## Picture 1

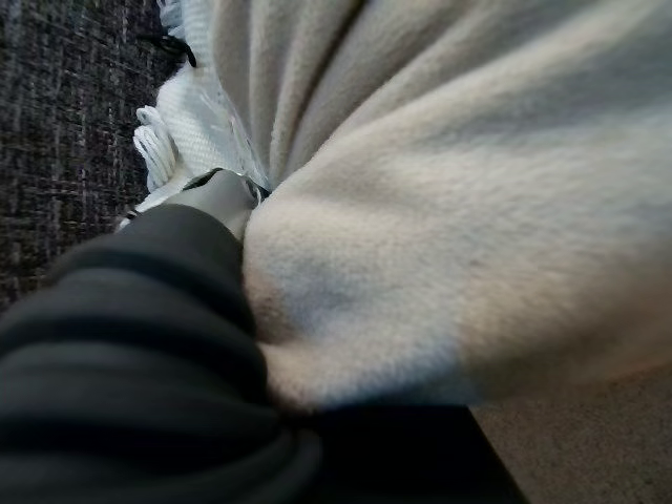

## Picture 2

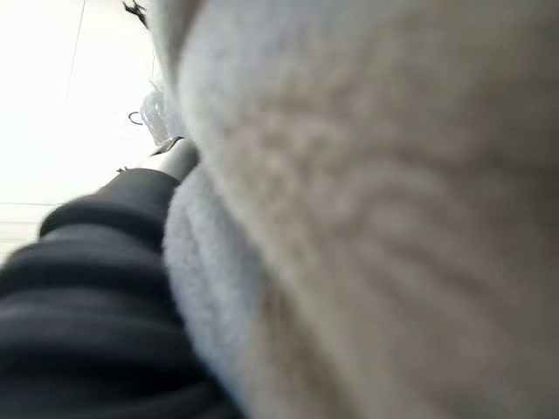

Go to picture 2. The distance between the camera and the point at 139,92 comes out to 156cm.
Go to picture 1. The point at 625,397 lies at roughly 31cm from the camera.
